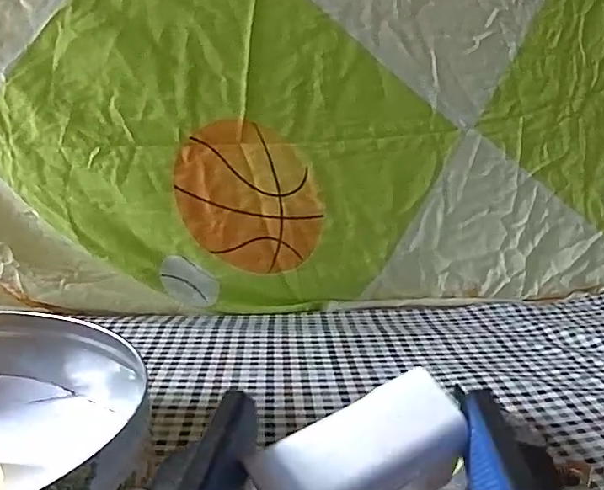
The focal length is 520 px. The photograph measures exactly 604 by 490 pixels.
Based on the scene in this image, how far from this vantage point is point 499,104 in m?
0.546

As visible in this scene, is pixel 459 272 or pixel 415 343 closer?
pixel 415 343

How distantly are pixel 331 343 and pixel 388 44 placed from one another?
317mm

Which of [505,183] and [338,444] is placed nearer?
[338,444]

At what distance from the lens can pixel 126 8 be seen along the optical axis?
1.536 feet

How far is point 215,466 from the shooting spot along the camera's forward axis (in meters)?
0.090

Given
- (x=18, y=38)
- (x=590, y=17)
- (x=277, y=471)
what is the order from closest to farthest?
(x=277, y=471), (x=18, y=38), (x=590, y=17)

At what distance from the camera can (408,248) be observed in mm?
562

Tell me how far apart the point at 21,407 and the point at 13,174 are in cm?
27.8

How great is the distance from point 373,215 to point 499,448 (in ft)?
1.530

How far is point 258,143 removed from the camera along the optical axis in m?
0.514

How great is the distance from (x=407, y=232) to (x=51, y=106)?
0.404m

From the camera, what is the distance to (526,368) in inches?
16.02

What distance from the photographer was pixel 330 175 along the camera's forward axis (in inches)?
20.92

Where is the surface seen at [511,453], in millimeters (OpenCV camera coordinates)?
(39, 40, 86)

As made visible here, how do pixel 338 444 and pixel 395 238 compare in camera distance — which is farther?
pixel 395 238

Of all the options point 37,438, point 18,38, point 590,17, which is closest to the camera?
point 37,438

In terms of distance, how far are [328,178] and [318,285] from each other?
118mm

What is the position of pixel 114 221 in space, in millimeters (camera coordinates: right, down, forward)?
(-196, -25, 515)

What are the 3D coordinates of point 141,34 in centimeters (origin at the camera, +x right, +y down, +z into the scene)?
(-16.6, -21.2, 47.4)

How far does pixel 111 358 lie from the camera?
0.303 m

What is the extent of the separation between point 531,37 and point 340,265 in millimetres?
358

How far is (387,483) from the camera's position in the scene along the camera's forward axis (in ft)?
0.323
